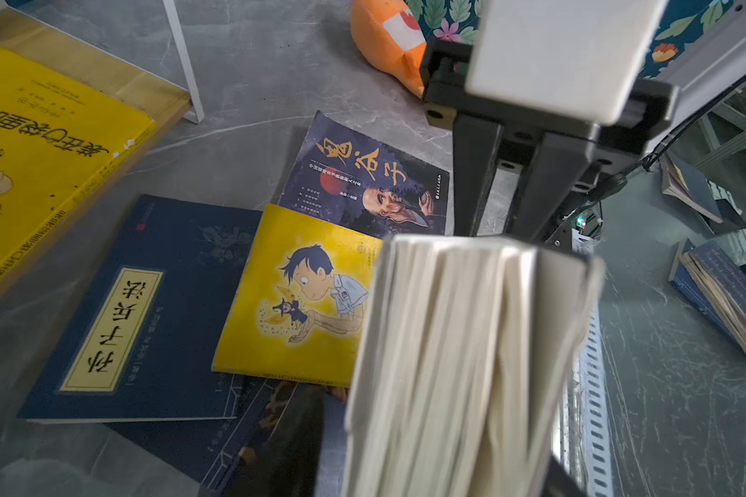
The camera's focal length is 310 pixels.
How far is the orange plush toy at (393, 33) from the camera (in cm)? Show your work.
Actual span ≈ 9.9 cm
Edge pixels: (362, 53), (416, 20)
Span in pixels = √((416 − 362)² + (53 − 20)²) = 63 px
Distance from the camera = focal length × actual span / span in pixels = 310 × 9.9 / 63 = 48.7 cm
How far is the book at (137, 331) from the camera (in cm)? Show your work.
Actual span ≈ 18.8 cm
Edge pixels: (128, 421), (153, 196)
Span in pixels = √((153 − 128)² + (421 − 196)²) = 226 px
Distance from the camera = focal length × actual span / span in pixels = 310 × 18.8 / 226 = 25.8 cm
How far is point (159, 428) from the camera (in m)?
0.234
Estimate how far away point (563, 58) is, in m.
0.059
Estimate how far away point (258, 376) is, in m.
0.258
